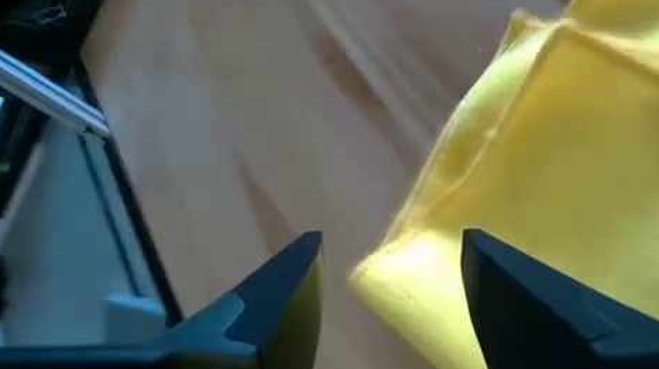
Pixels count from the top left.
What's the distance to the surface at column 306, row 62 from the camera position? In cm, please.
27.4 cm
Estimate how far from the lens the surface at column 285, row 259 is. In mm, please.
88 mm
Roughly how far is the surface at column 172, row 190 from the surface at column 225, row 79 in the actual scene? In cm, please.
10.3 cm
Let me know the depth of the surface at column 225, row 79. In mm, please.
324 mm
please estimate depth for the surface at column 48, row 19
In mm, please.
445 mm
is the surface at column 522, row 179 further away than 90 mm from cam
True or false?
true
